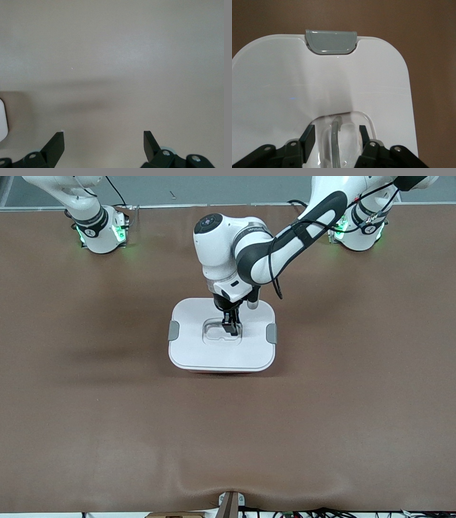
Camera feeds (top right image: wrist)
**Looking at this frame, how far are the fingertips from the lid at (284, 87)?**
The lid at (284, 87) is 3.4 in away.

